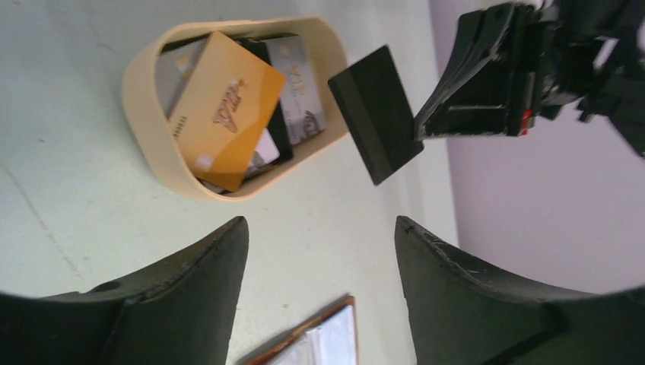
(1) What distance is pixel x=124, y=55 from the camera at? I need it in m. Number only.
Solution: 0.184
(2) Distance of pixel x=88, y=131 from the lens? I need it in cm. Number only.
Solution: 16.9
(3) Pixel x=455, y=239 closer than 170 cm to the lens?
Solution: Yes
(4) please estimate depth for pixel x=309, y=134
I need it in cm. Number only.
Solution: 29.2
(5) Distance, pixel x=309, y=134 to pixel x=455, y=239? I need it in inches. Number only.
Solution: 21.5
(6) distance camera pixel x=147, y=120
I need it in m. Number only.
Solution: 0.166
